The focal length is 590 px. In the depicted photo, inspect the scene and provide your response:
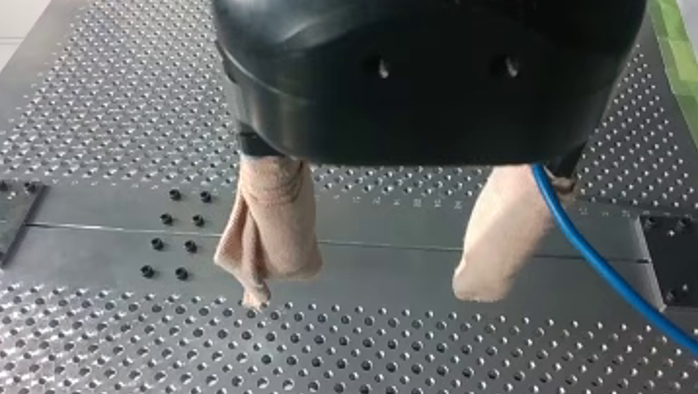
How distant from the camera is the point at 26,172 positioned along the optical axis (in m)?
0.609

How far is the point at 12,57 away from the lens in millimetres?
734

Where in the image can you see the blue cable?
[624,295]

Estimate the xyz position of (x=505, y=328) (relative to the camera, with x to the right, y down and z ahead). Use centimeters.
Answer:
(13.1, 11.0, 48.8)

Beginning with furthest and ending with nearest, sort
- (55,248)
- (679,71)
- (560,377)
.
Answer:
(679,71)
(55,248)
(560,377)

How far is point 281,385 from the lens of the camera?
0.457 metres

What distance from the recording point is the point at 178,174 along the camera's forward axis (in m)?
0.607

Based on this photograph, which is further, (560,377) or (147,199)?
(147,199)

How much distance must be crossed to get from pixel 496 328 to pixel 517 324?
0.061 ft

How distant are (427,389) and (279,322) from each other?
5.24 inches

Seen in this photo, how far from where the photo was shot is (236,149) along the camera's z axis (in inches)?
24.81

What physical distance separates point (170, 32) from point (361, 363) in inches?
20.25

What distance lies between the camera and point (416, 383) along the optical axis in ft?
1.497

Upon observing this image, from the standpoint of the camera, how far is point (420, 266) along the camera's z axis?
1.737ft

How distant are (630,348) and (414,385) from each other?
0.594 ft

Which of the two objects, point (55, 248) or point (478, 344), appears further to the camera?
point (55, 248)

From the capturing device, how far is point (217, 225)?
56.2 centimetres

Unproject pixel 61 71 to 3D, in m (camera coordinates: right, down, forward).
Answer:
(-0.339, -0.148, 0.716)
